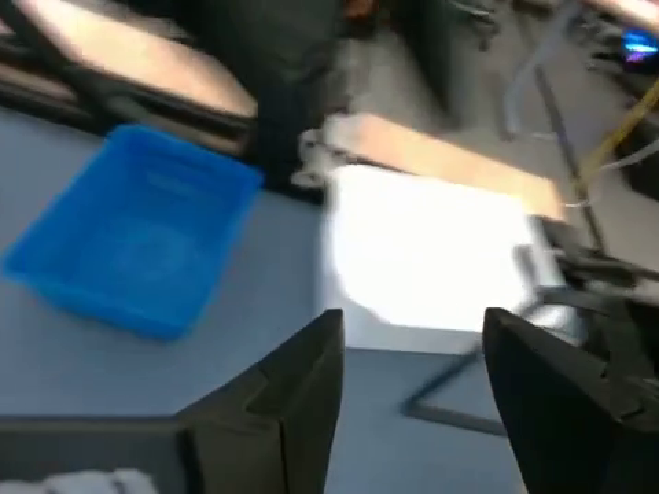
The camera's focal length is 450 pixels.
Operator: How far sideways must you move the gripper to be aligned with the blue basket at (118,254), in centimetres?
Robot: Left by 20.9 centimetres.
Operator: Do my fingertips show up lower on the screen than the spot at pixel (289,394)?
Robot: No.
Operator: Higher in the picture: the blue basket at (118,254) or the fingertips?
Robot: The blue basket at (118,254).
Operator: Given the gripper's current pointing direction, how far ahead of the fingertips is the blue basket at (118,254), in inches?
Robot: About 8.9 inches.
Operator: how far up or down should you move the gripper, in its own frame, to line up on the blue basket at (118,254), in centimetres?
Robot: Down by 7.0 centimetres.
